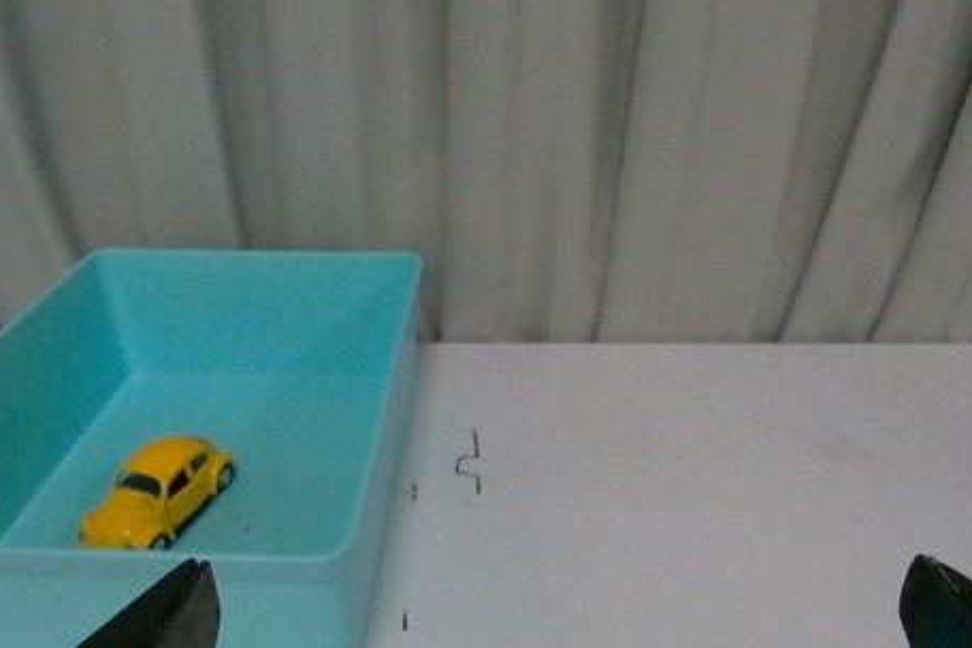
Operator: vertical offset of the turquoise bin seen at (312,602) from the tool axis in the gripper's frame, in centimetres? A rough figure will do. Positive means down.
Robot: 17
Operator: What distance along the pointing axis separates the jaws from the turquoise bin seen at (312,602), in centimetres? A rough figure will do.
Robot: 17
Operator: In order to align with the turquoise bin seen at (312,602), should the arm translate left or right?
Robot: left
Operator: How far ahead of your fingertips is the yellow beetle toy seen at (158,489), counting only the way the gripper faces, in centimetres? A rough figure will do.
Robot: 28
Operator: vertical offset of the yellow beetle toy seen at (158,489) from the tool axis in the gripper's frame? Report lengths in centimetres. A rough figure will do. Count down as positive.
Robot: 20
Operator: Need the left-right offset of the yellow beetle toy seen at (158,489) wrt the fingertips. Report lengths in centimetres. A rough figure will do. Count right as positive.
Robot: -17
